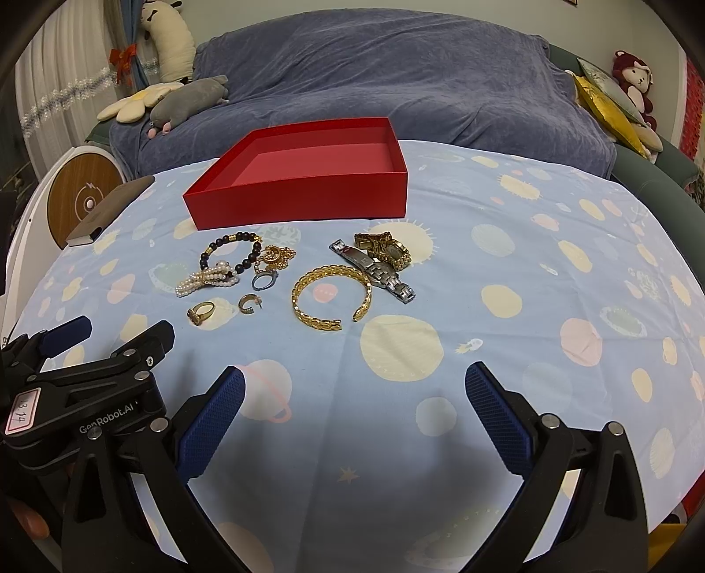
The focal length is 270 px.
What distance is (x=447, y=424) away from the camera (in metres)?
0.133

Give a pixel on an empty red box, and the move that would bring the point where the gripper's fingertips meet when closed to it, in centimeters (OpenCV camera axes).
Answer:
(299, 202), offset (-5.3, -11.8, 12.6)

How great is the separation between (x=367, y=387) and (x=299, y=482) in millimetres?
70

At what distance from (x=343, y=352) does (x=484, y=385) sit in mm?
97

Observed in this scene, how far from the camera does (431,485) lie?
4.35 inches

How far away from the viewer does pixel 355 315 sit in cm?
18.5

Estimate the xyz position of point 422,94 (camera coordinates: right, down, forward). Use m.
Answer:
(0.250, -0.690, 0.773)

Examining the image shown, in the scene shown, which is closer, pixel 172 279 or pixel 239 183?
pixel 172 279

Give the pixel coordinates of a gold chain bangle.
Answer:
(330, 297)

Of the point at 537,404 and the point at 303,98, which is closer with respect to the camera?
the point at 537,404

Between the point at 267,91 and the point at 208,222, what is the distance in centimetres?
114.2

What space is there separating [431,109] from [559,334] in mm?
833

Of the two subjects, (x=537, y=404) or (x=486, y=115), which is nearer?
(x=537, y=404)

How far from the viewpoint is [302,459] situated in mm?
125

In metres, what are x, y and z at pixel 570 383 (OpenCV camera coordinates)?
(0.152, 0.068, 0.135)

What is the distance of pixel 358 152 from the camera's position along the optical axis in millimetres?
394

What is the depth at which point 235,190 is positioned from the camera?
9.56 inches

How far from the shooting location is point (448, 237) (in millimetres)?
243

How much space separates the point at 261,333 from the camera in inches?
7.22
